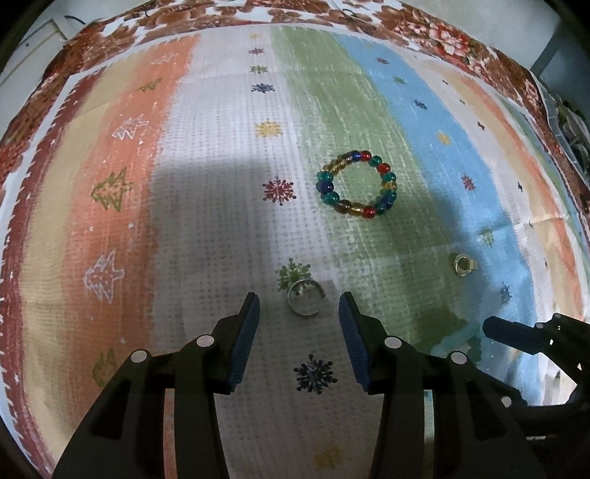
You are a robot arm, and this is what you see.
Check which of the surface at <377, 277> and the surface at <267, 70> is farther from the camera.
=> surface at <267, 70>
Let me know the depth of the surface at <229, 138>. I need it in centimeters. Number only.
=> 16.3
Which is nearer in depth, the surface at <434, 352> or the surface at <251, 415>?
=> surface at <251, 415>
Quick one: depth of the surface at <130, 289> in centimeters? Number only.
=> 11.5
